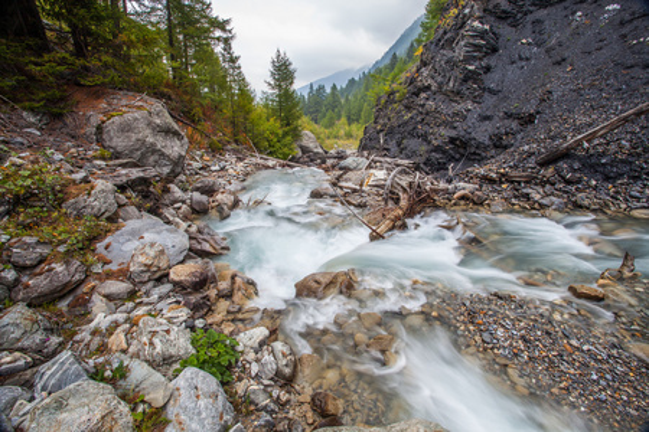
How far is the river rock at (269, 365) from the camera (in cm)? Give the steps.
Edges: (267, 353), (267, 379)
Physical size ≈ 33.4 cm
Size in the image = 379 - 353 = 26 px
Focal length ≈ 230 px
Depth = focal length * physical size / size in the image = 230 * 33.4 / 26 = 295.5 cm
